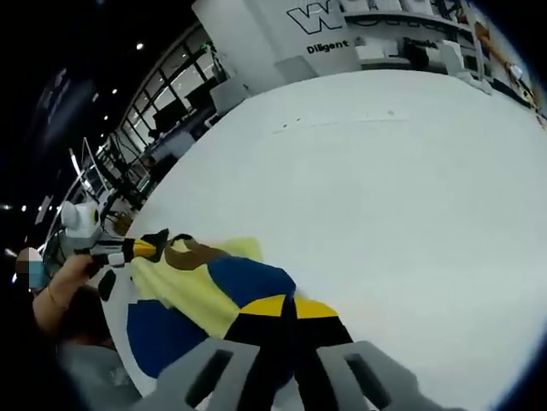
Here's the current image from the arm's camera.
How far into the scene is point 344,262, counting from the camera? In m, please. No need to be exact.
Its depth is about 0.14 meters.
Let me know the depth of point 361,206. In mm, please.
It's about 171 millimeters away.
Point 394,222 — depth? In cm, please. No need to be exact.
That's 15 centimeters.
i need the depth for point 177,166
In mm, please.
Estimated at 562 millimeters.
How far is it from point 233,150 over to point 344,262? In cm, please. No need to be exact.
I get 36 centimeters.
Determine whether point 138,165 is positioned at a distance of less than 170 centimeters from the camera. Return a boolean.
False
